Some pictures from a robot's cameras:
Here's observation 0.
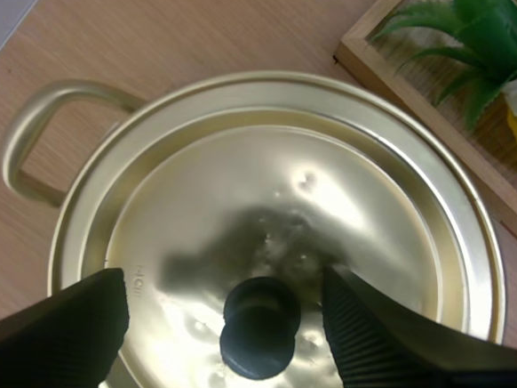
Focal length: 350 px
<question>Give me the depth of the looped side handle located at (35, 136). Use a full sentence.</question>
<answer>Seen from the camera, the looped side handle located at (35, 136) lies at a depth of 0.114 m.</answer>
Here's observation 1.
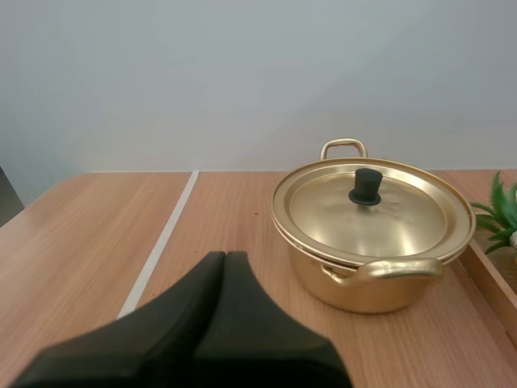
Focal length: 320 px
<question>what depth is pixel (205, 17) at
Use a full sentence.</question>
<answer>The distance from the camera to pixel (205, 17) comes out to 0.386 m.</answer>
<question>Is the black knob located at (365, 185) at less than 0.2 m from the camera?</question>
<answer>Nope.</answer>
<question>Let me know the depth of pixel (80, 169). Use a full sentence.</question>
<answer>The distance between the lens and pixel (80, 169) is 0.512 m.</answer>
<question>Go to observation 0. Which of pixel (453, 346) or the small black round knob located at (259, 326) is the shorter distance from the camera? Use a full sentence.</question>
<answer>Looking at pixel (453, 346) and the small black round knob located at (259, 326), what sits nearer the lens is pixel (453, 346).</answer>
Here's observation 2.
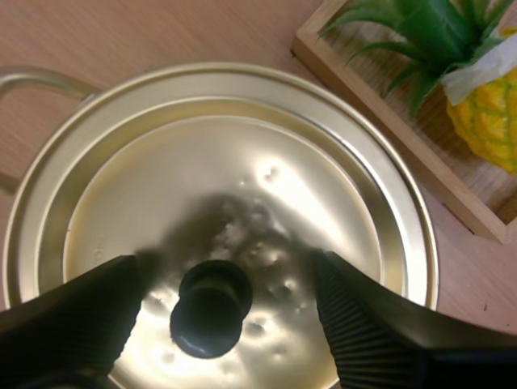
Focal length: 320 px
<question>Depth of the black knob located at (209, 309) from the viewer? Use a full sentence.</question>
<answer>The black knob located at (209, 309) sits 0.092 m from the camera.</answer>
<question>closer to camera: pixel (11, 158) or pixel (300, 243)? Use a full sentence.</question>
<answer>Between pixel (11, 158) and pixel (300, 243), the lens is nearest to pixel (300, 243).</answer>
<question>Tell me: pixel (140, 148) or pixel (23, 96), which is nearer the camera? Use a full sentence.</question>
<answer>Comparing pixel (140, 148) and pixel (23, 96), the smaller distance from the camera belongs to pixel (140, 148).</answer>
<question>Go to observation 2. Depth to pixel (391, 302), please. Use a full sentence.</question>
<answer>Looking through the camera, pixel (391, 302) is about 0.075 m away.</answer>
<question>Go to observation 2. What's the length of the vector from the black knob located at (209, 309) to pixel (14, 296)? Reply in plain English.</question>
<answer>Straight-line distance, the black knob located at (209, 309) to pixel (14, 296): 0.086 m.</answer>
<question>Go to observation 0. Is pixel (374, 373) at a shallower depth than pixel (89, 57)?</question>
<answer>Yep.</answer>
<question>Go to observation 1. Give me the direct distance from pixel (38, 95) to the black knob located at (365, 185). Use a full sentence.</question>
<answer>distance from pixel (38, 95) to the black knob located at (365, 185) is roughly 0.469 m</answer>
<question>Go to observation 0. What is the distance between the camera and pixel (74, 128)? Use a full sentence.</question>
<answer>Pixel (74, 128) sits 0.205 m from the camera.</answer>
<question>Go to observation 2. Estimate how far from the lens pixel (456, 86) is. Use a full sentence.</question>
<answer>From the lens, pixel (456, 86) is about 0.138 m away.</answer>
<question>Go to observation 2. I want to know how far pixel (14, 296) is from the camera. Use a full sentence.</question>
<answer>Pixel (14, 296) lies at roughly 0.121 m from the camera.</answer>
